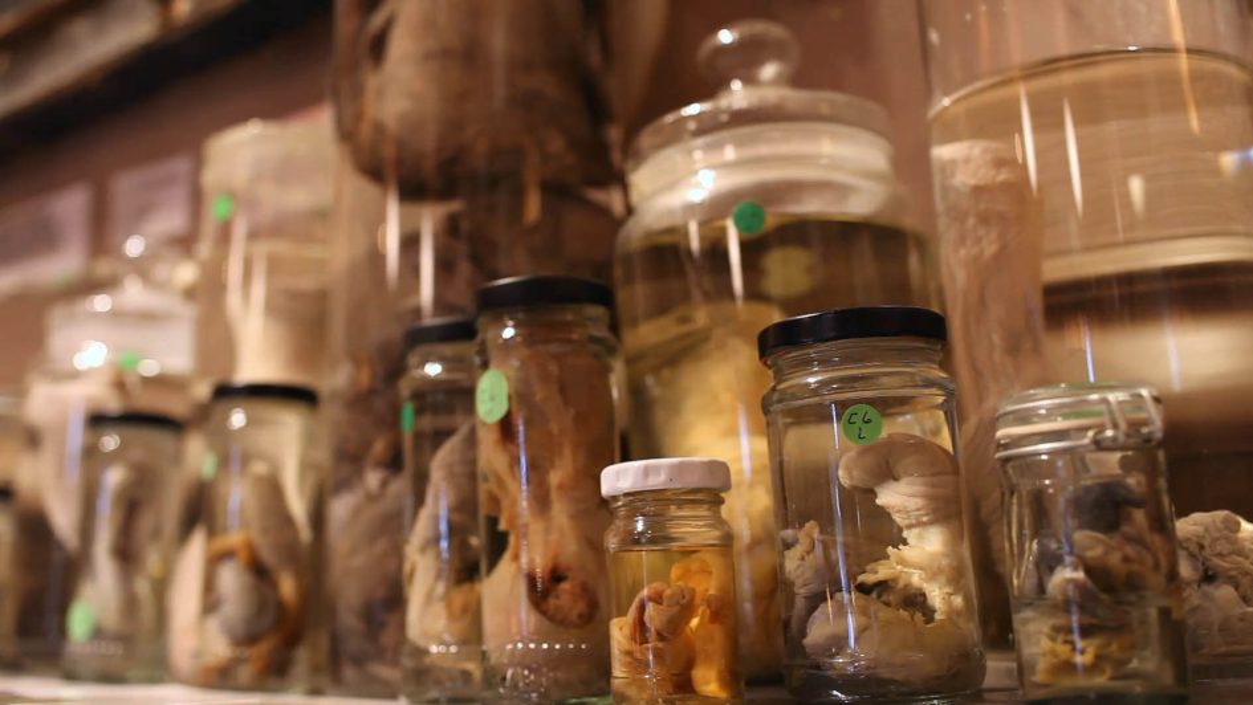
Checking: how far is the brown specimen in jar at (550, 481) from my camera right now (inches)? It's 25.3 in away.
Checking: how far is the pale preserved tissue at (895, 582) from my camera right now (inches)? It's 22.9 in away.
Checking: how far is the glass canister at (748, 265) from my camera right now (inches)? It's 27.3 in away.
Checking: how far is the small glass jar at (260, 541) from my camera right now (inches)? It's 32.0 in away.
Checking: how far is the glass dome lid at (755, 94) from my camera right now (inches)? It's 28.9 in away.
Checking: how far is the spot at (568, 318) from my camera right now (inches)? It's 26.0 in away.
